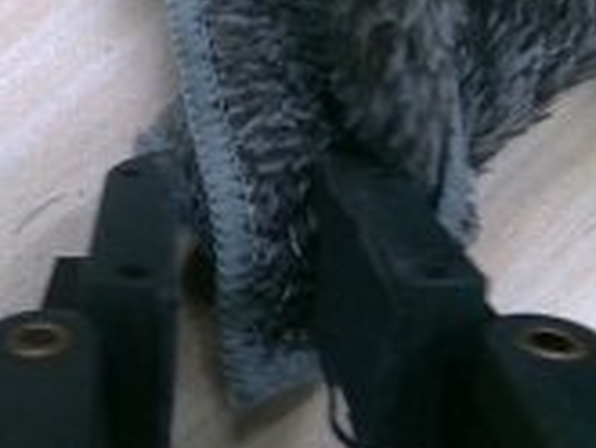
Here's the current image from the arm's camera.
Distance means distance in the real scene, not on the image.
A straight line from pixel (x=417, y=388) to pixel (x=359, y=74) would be 37 millimetres long.
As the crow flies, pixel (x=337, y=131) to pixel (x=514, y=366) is 41 millimetres.
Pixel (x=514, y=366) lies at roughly 67 millimetres from the camera.
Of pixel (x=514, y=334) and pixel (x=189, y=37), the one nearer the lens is pixel (x=514, y=334).
